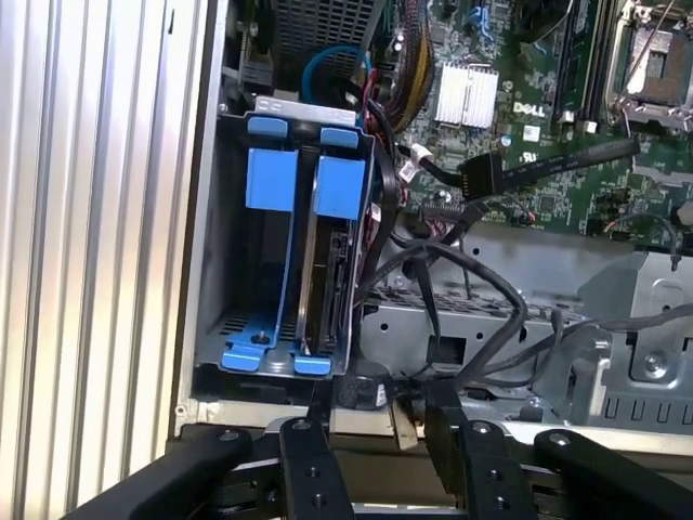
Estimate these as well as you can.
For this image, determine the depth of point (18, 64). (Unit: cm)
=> ~31.0 cm
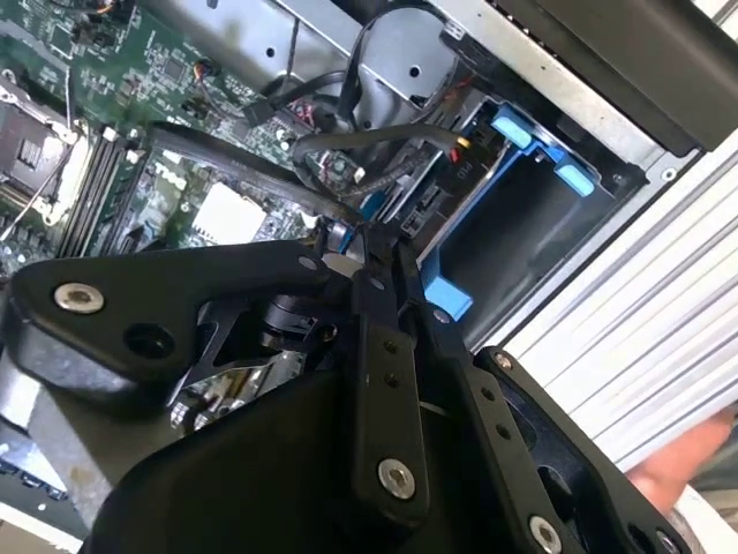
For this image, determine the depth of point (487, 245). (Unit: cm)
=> ~28.2 cm
